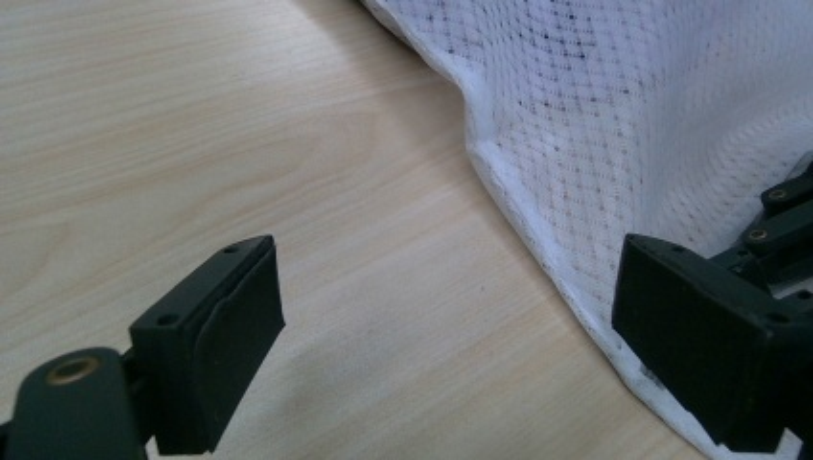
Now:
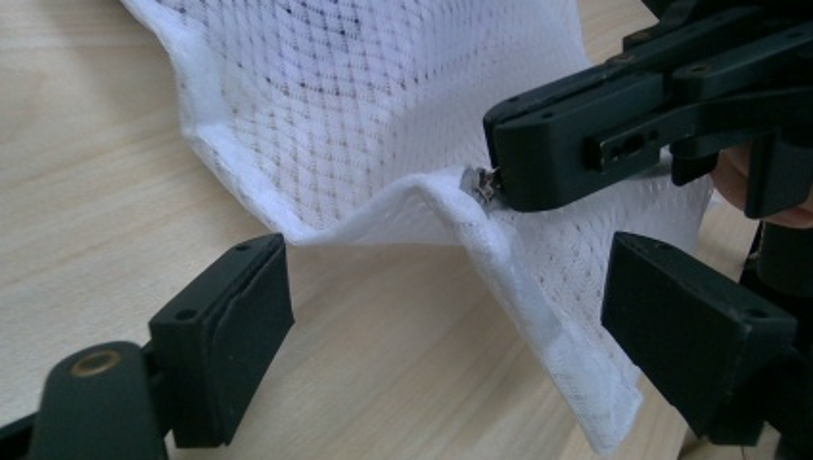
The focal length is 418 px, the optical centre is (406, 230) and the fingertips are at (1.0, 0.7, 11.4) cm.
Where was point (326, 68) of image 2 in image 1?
[567, 88]
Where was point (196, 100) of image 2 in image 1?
[477, 122]
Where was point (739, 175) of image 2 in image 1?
out of view
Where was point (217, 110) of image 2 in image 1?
[489, 129]
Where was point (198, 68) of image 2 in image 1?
[480, 98]
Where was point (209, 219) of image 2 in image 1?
[482, 218]
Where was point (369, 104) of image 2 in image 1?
[610, 118]
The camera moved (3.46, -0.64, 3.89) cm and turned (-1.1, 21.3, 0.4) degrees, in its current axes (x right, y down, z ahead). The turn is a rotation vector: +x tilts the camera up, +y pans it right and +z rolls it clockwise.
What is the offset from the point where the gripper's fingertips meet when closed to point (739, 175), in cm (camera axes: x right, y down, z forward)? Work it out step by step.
In image 1: out of view, so can't triangulate
Depth ≈ 15.5 cm
Right of the camera ≈ 12.5 cm
Down from the camera ≈ -2.1 cm
Offset = (right, down, depth) - fingertips = (12.5, -2.1, 15.5) - (1.0, 0.7, 11.4) = (11.5, -2.8, 4.1) cm
If I closed now, would that point be between the fingertips? no
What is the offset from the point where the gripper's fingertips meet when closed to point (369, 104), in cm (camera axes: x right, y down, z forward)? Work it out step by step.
In image 1: (610, 118)
Lens distortion: small
Without the rotation = (610, 118) rotated by (1.1, -21.3, -0.4) degrees = (440, 120)
Disparity in x = 440 - 369 = 71 px
Pixels from centre = 440 - 406 = 34 px
Depth = (focal length * move right - pixels from centre * move ahead) / disparity = (418 * 3.46 - 34 * 3.89) / 71 = (1446.28 - 132.26) / 71 = 1314.02 / 71 = 18.5 cm
Right of the camera = (x - centre x) * depth / focal length = (369 - 406) * 18.5 / 418 = -1.6 cm
Down from the camera = (y - centre y) * depth / focal length = (104 - 230) * 18.5 / 418 = -5.6 cm
Offset = (right, down, depth) - fingertips = (-1.6, -5.6, 18.5) - (1.0, 0.7, 11.4) = (-2.6, -6.3, 7.1) cm
If I closed now, would that point be between the fingertips? no
